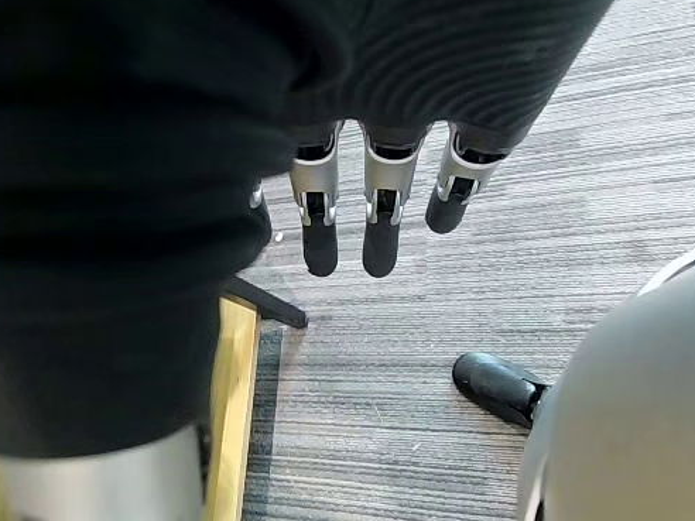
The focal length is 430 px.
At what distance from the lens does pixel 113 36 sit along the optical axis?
3.8 centimetres

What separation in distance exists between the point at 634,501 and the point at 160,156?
0.419ft

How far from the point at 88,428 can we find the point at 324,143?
0.073 metres

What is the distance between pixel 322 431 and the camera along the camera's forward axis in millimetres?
571

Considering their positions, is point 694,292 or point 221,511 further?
point 221,511

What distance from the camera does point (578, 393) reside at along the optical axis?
12.4cm

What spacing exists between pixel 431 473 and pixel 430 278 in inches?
9.84

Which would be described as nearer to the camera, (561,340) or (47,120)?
(47,120)

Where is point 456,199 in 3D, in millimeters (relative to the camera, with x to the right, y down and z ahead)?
(39, -21, 151)

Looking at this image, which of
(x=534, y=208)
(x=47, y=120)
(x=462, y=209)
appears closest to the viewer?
(x=47, y=120)

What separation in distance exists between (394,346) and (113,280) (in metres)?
0.548

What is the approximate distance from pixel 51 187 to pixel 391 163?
0.087 meters

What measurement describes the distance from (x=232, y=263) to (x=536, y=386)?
1.613 feet

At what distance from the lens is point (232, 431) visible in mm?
512

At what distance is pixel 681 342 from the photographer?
0.343 ft

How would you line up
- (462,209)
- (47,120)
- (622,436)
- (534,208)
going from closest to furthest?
(47,120)
(622,436)
(462,209)
(534,208)

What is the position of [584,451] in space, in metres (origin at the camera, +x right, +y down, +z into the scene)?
(0.067, 0.054, 0.116)

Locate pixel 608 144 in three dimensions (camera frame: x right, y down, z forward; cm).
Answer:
(33.6, -14.9, 55.6)

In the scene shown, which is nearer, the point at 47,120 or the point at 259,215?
the point at 47,120

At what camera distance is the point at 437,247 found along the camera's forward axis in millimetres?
596

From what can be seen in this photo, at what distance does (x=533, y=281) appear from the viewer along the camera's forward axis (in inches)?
21.12

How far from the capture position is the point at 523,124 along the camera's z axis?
9.6cm

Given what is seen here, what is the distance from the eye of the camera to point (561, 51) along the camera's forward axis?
2.64 inches
